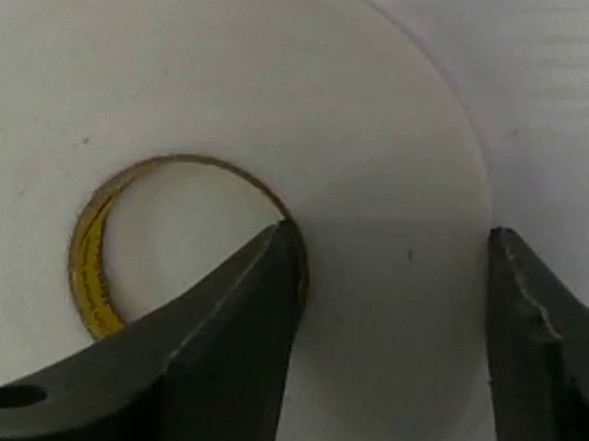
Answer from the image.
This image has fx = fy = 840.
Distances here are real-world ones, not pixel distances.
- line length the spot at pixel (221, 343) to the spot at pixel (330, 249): 56 millimeters
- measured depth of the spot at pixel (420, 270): 149 millimeters
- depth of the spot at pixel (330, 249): 152 millimeters
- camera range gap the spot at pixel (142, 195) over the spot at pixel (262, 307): 40 millimeters
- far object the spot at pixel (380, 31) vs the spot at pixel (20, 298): The spot at pixel (20, 298)
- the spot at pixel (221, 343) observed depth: 99 millimeters
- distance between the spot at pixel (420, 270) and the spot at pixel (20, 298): 75 millimeters
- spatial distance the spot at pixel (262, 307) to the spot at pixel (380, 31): 54 millimeters
